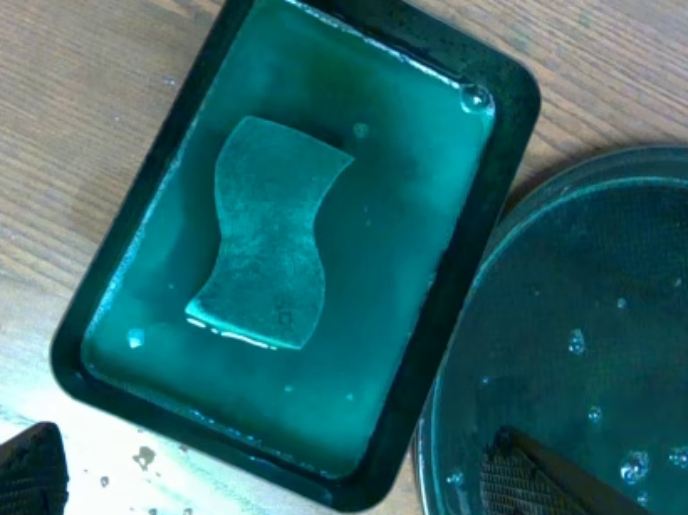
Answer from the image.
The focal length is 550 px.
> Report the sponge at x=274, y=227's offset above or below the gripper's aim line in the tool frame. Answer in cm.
Down 4.1 centimetres.
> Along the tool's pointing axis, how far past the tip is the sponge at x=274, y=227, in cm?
Approx. 20.4 centimetres.
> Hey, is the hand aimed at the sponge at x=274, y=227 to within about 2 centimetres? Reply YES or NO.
NO.
